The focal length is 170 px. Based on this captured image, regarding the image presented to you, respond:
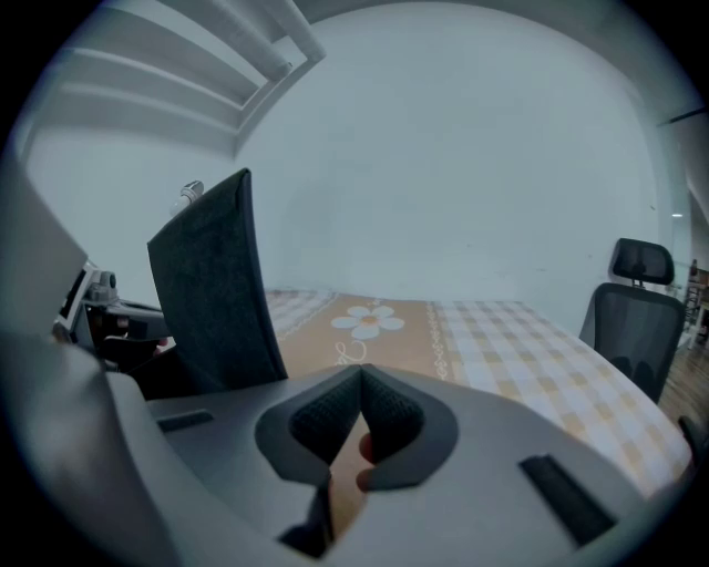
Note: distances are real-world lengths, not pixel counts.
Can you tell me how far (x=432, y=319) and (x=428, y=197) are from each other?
0.36m

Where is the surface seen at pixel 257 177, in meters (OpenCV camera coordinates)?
(-0.463, -0.480, 0.613)

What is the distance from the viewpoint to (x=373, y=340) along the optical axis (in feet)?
1.05

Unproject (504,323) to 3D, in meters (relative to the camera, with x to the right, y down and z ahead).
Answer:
(0.351, 0.099, 0.321)

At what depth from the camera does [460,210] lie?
439mm

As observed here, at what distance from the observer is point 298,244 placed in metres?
0.62

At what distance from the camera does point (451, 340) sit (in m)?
0.29

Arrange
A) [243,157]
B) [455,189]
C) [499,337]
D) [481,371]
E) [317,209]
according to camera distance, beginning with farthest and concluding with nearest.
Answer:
[243,157]
[317,209]
[455,189]
[499,337]
[481,371]

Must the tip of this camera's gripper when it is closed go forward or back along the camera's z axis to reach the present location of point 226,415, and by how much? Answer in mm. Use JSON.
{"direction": "back", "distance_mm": 66}

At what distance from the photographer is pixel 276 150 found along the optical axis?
0.56m

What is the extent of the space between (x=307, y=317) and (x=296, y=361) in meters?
0.19

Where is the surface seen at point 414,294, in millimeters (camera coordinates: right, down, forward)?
(185, 37, 536)

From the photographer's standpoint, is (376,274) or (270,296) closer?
(376,274)

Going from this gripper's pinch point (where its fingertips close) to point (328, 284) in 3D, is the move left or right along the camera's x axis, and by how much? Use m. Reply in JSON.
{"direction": "left", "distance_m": 0.110}

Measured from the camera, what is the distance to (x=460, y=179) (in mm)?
416

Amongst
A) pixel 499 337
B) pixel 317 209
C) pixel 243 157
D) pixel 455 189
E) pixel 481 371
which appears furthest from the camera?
pixel 243 157

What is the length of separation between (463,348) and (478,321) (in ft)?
0.43

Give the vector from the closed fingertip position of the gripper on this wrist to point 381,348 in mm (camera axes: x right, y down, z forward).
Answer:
(48, 68, 187)

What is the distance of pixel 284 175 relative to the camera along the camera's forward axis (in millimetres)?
575

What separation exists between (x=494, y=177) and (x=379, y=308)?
21.68 inches

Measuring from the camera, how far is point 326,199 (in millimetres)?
551

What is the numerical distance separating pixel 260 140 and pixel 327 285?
76.2cm

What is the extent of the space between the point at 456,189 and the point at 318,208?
468 millimetres

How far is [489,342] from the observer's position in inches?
10.45

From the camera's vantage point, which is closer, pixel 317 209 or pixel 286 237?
pixel 317 209

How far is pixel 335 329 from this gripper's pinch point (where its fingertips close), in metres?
0.27

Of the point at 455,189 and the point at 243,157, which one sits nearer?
the point at 455,189
